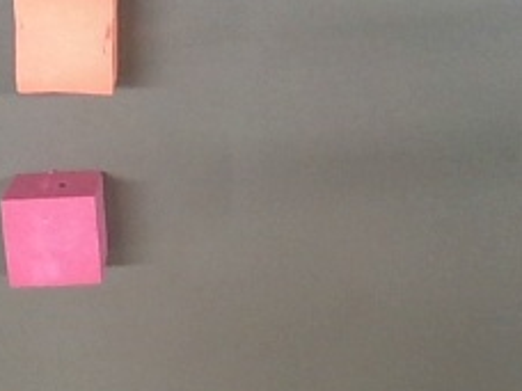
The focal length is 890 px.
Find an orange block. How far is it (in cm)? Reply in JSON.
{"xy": [62, 17], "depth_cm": 53.3}
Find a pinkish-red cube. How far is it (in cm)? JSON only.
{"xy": [53, 211], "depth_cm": 55.7}
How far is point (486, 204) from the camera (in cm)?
62.3
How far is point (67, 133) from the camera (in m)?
0.61
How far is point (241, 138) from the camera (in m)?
0.61
